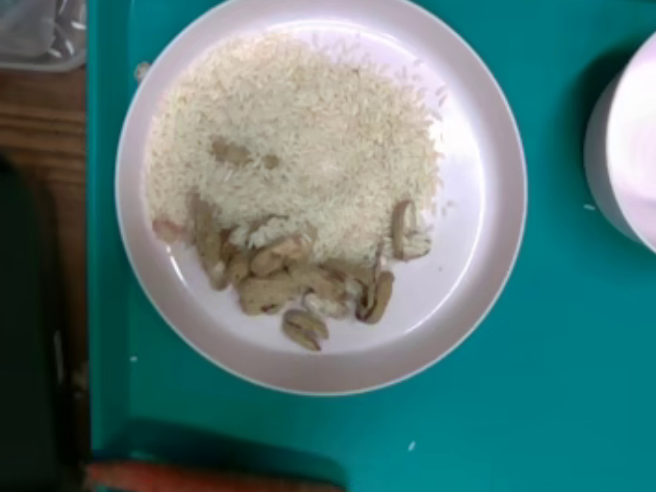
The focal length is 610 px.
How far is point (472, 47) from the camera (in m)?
0.29
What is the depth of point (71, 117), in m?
0.27
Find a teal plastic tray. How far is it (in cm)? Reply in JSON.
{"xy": [558, 427], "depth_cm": 33.0}
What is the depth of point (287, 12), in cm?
26.5
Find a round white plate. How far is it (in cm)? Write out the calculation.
Pixel: (329, 12)
Edges: (174, 40), (467, 333)
Size in pixels = sqrt((467 - 174)^2 + (333 - 40)^2) = 414 px
True size: about 18.5 cm
Distance from the camera = focal length * true size / size in pixels = 610 * 18.5 / 414 = 27.3 cm
